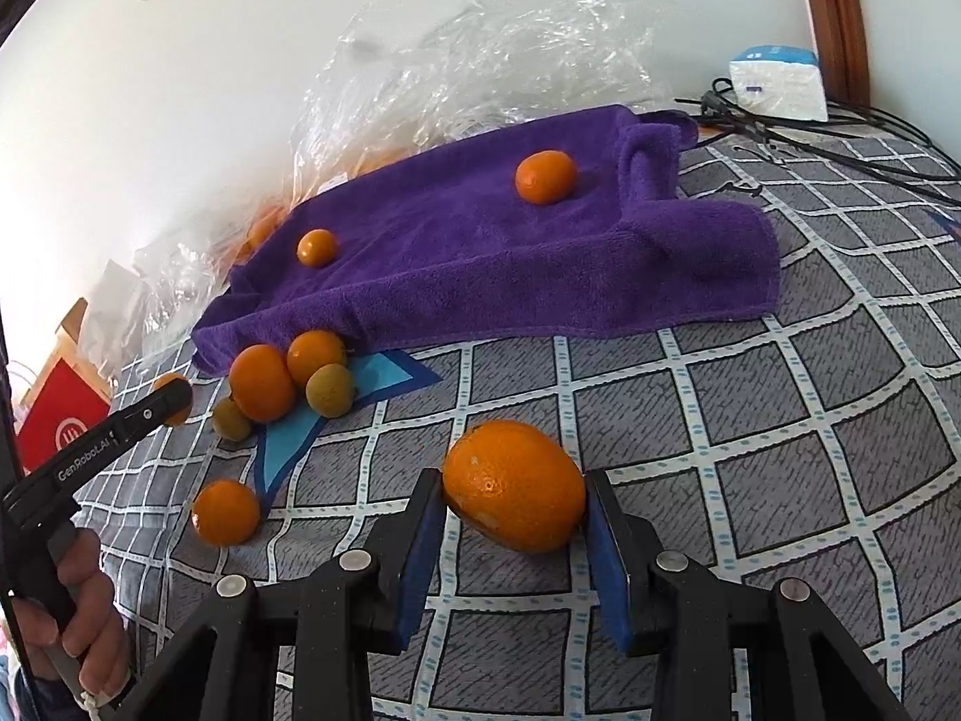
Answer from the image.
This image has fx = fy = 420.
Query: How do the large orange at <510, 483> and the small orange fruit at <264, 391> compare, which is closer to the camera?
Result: The large orange is nearer the lens.
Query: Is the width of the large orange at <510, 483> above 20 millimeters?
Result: Yep
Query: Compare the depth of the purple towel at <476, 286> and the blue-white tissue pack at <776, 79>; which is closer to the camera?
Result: It's the purple towel.
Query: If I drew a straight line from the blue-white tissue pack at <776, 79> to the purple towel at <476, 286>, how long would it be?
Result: ~337 millimeters
